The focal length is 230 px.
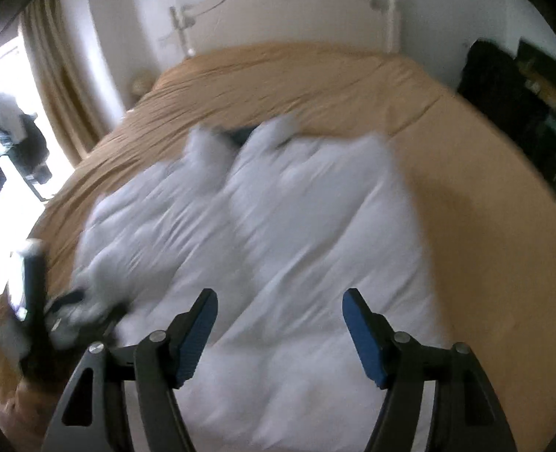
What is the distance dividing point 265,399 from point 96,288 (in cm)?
24.4

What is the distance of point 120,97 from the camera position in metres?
1.062

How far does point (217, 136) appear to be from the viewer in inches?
14.90

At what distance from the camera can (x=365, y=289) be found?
8.03 inches

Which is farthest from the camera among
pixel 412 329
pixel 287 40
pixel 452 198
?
pixel 287 40

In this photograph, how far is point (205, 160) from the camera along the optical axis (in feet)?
1.087

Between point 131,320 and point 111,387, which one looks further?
point 131,320

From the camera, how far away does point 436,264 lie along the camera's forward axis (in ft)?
0.653

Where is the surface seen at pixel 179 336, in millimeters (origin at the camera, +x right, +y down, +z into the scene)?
(-36, 39, 69)

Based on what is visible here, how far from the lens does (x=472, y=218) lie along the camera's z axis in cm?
22.5

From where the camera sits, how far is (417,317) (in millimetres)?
170

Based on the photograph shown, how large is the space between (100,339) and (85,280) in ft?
0.277

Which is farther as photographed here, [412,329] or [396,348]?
[412,329]

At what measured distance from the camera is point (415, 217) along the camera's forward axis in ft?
0.774

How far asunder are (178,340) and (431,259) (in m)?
0.244

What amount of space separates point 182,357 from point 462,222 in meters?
0.322

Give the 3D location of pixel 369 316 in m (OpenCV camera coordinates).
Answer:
(0.037, 0.037, 0.082)
